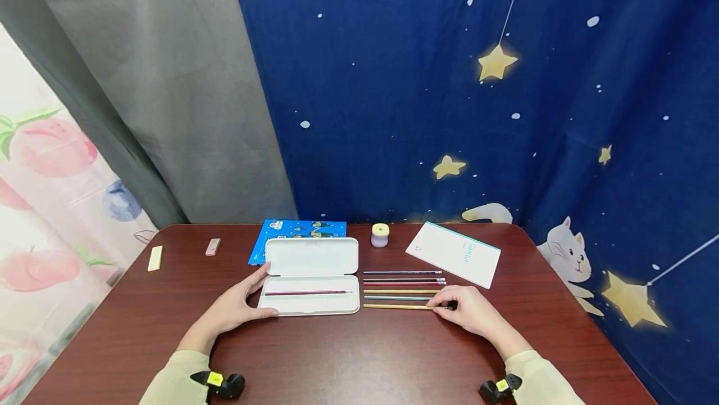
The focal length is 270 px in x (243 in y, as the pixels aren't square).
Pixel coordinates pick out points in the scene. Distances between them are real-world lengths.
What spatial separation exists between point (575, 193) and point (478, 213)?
0.23m

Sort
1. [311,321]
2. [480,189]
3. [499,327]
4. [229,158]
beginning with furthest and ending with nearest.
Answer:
1. [480,189]
2. [229,158]
3. [311,321]
4. [499,327]

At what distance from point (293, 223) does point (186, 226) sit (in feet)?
0.95

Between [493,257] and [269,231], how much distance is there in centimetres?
57.4

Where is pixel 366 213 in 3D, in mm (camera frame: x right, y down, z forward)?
(1, 35, 710)

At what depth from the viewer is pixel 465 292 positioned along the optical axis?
503 millimetres

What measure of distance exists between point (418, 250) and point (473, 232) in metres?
0.19

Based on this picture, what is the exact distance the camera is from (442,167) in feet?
2.06

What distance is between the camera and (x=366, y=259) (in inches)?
25.98

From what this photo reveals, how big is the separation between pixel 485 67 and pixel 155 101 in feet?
2.04

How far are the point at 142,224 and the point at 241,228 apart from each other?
0.704 feet

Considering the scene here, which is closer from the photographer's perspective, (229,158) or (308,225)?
(229,158)

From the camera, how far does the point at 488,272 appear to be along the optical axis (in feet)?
2.05

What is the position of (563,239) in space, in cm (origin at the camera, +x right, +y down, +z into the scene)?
(46.2, 9.8, 62.3)

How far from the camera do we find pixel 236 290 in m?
0.48

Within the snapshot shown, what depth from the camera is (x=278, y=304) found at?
0.53m

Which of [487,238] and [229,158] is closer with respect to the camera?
[229,158]

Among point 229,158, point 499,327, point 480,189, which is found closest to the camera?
point 499,327

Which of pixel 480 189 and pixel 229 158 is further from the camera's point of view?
pixel 480 189

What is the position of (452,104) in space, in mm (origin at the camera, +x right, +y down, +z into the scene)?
(169, -212, 521)

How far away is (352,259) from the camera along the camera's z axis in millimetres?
595

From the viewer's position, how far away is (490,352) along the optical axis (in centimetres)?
48.4

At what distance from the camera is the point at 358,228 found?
726 mm
